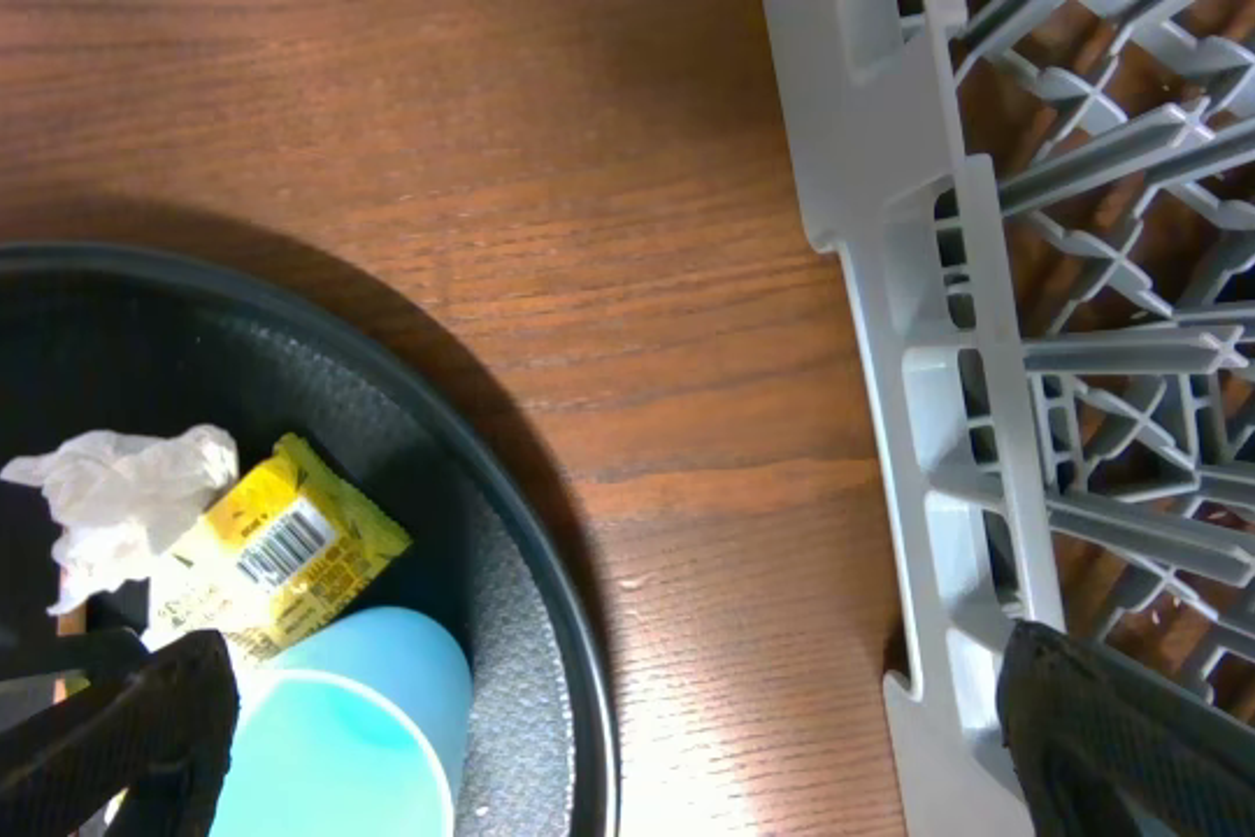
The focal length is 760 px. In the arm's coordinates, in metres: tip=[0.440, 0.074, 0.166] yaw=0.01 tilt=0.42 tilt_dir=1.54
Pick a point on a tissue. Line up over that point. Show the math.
Tissue: pixel (128, 487)
Where the gripper would land: (609, 507)
Offset right in the image ≈ -0.146 m
Offset up in the image ≈ 0.010 m
Image right, in the arm's axes = (cos(yaw), sin(yaw)) = (cos(0.01), sin(0.01)) = (1.000, 0.010)
Image up, in the arm's axes = (-sin(yaw), cos(yaw)) = (-0.010, 1.000)
Move = offset right * image right + offset up * image up = -0.146 * (1.000, 0.010) + 0.010 * (-0.010, 1.000) = (-0.146, 0.009) m
Target = tip + move = (0.440, 0.074) + (-0.146, 0.009) = (0.294, 0.083) m
Length of the move = sqrt((-0.146)^2 + 0.009^2) = 0.146 m
Already lined up (within 0.02 m)? 0.146 >= 0.02, so no
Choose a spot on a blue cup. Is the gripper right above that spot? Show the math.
Blue cup: pixel (352, 733)
Where the gripper would land: (609, 507)
Offset right in the image ≈ -0.091 m
Offset up in the image ≈ -0.079 m
Image right, in the arm's axes = (cos(yaw), sin(yaw)) = (cos(0.01), sin(0.01)) = (1.000, 0.010)
Image up, in the arm's axes = (-sin(yaw), cos(yaw)) = (-0.010, 1.000)
Move = offset right * image right + offset up * image up = -0.091 * (1.000, 0.010) + (-0.079) * (-0.010, 1.000) = (-0.090, -0.080) m
Target = tip + move = (0.440, 0.074) + (-0.090, -0.080) = (0.350, -0.006) m
Length of the move = sqrt((-0.090)^2 + (-0.080)^2) = 0.120 m
Lined up (within 0.02 m)? 0.120 >= 0.02, so no
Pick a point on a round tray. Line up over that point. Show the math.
Round tray: pixel (52, 340)
Where the gripper would land: (609, 507)
Offset right in the image ≈ -0.194 m
Offset up in the image ≈ 0.058 m
Image right, in the arm's axes = (cos(yaw), sin(yaw)) = (cos(0.01), sin(0.01)) = (1.000, 0.010)
Image up, in the arm's axes = (-sin(yaw), cos(yaw)) = (-0.010, 1.000)
Move = offset right * image right + offset up * image up = -0.194 * (1.000, 0.010) + 0.058 * (-0.010, 1.000) = (-0.195, 0.056) m
Target = tip + move = (0.440, 0.074) + (-0.195, 0.056) = (0.245, 0.130) m
Length of the move = sqrt((-0.195)^2 + 0.056^2) = 0.203 m
Already lined up (within 0.02 m)? 0.203 >= 0.02, so no
